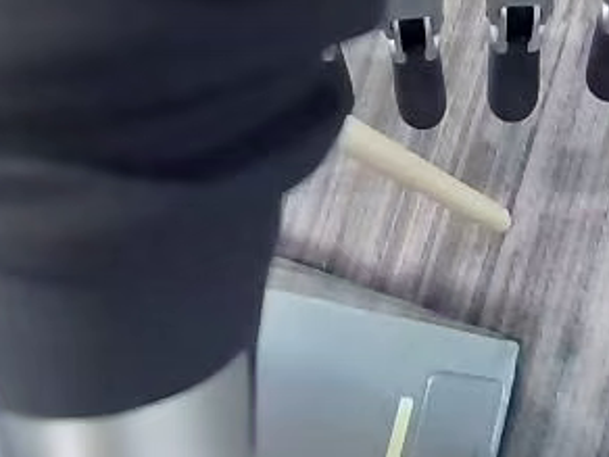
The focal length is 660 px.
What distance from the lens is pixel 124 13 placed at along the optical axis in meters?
0.049

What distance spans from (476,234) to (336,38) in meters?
0.572

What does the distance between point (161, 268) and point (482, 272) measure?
56.0 centimetres

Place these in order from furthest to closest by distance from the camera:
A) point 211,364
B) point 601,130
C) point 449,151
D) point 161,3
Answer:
point 449,151, point 601,130, point 211,364, point 161,3

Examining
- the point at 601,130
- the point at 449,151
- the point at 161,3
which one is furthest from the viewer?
the point at 449,151

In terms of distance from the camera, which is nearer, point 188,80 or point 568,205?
point 188,80

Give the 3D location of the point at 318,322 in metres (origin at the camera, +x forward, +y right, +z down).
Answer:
(0.378, 0.008, 0.053)

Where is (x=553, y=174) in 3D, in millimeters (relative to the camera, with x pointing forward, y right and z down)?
(564, 223, -49)

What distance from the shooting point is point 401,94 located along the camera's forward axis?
17.7 centimetres

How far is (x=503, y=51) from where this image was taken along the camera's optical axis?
159 mm

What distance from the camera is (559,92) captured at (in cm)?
58.3

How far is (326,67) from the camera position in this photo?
64 millimetres

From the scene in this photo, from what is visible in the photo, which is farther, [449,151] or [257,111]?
[449,151]

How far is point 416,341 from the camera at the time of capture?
1.413 ft

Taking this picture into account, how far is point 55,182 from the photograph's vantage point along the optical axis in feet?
0.185

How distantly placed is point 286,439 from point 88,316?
0.324 m

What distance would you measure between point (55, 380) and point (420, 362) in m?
0.387

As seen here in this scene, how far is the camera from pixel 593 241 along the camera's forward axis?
0.519 metres

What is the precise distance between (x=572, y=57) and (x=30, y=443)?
60.8cm

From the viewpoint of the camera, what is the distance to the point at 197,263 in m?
0.065

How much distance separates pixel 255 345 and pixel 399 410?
0.366m

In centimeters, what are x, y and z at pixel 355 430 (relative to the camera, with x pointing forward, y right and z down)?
(40.0, 3.2, 12.2)

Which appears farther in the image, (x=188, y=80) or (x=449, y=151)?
(x=449, y=151)
